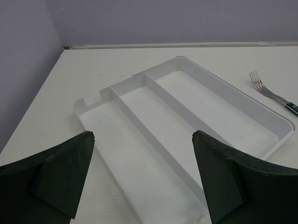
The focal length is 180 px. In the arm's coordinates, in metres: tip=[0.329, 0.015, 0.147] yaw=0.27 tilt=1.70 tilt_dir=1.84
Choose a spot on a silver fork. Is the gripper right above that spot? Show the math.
Silver fork: at (265, 89)
Spot straight below the gripper: (149, 198)
Offset right in the picture: about 0.250 m
Offset up in the picture: about 0.220 m
Picture right, in the arm's axes = (cos(yaw), sin(yaw)) = (cos(0.27), sin(0.27)) = (0.964, 0.267)
Picture up, in the arm's axes = (-sin(yaw), cos(yaw)) = (-0.267, 0.964)
Move = offset right * picture right + offset up * picture up = 0.250 * (0.964, 0.267) + 0.220 * (-0.267, 0.964) = (0.182, 0.279) m
Goal = tip + move = (0.329, 0.015) + (0.182, 0.279) = (0.511, 0.294) m
Distance to move = sqrt(0.182^2 + 0.279^2) = 0.333 m
Lined up (within 0.02 m)? 0.333 >= 0.02, so no
